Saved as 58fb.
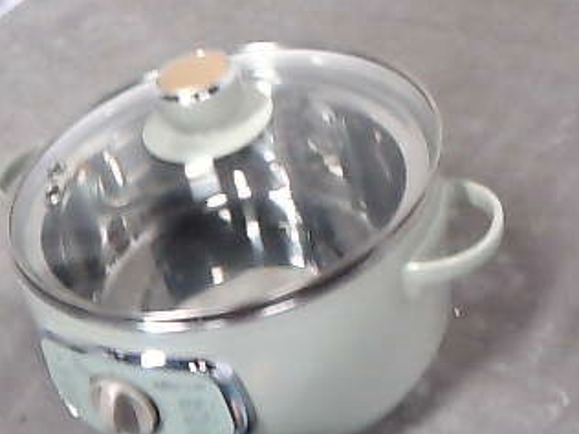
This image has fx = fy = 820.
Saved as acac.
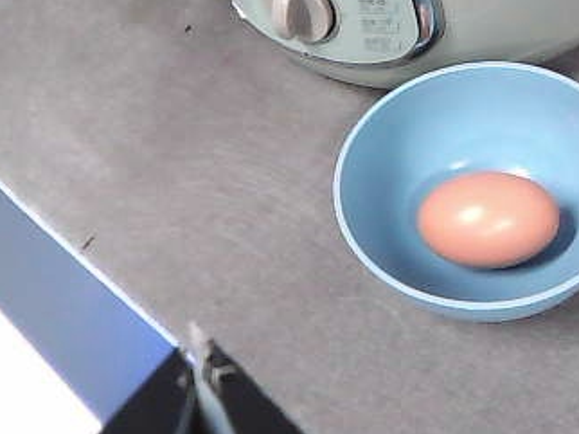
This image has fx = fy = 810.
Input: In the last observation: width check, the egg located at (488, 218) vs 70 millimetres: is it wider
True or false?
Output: false
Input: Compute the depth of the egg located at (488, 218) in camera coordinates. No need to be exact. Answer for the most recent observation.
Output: 348 millimetres
